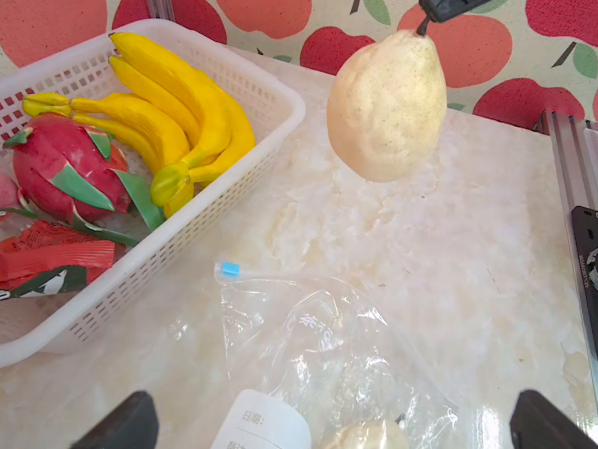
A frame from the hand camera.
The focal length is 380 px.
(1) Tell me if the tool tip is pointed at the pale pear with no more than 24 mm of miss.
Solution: No.
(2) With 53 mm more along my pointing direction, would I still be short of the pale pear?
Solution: Yes.
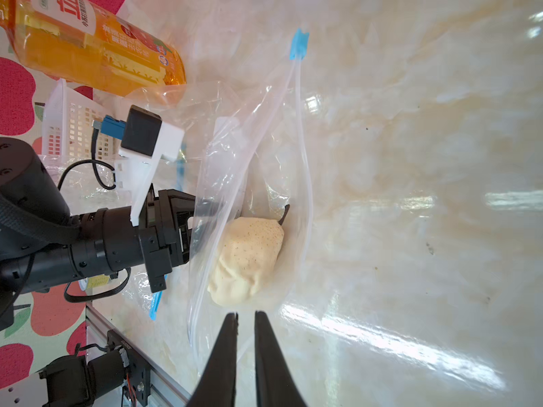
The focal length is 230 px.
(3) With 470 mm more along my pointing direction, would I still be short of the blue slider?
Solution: No.
